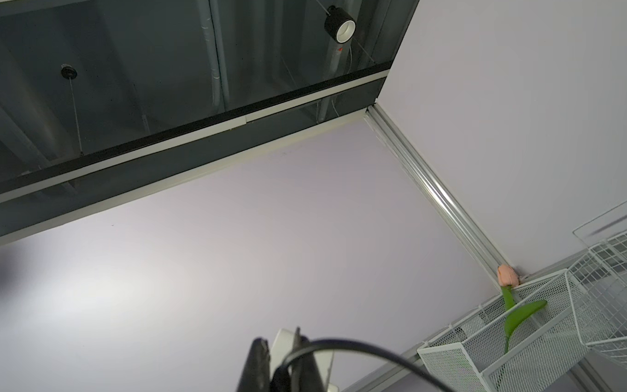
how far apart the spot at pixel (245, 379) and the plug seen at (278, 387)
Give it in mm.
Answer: Roughly 12 millimeters in a straight line.
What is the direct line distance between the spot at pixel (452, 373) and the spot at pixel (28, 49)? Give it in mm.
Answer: 2730 millimeters or so.
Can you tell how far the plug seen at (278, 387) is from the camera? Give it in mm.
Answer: Roughly 84 millimeters.
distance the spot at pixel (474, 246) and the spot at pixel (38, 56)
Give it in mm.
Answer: Somewhere around 2695 millimeters.
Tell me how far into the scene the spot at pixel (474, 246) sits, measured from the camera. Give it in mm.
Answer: Close to 779 millimeters.
